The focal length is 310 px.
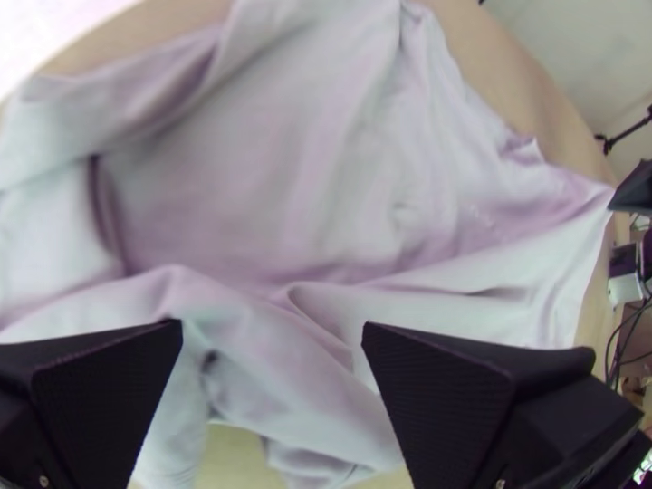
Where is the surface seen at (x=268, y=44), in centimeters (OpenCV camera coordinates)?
(-3.9, -15.9, 20.9)

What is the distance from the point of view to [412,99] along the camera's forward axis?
23.0 centimetres

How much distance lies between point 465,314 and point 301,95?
19.1 cm

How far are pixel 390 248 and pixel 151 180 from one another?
158mm

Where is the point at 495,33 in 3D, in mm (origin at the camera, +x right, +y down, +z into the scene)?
(299, -341, 370)

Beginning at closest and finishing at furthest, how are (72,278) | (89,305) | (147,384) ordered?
(147,384), (89,305), (72,278)

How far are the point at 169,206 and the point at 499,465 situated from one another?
0.626 feet

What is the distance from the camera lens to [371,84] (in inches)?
8.40

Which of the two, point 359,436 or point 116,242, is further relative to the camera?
point 116,242

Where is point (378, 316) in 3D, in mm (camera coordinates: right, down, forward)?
(29, 38, 164)

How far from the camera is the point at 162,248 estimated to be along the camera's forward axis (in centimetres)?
16.2

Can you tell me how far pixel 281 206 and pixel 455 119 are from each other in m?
0.171

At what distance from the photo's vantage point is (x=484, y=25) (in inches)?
14.33

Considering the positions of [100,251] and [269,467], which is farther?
[269,467]

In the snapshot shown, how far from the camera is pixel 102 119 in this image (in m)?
0.125

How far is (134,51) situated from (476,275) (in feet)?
1.033

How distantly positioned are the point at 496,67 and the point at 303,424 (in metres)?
0.449

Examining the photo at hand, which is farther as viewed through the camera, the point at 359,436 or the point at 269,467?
the point at 269,467

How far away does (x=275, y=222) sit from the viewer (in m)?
0.184

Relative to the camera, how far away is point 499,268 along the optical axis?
0.213 m

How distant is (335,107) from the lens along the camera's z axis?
206 mm

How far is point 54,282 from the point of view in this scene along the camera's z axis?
121mm

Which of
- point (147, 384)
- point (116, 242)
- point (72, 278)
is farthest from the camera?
point (116, 242)
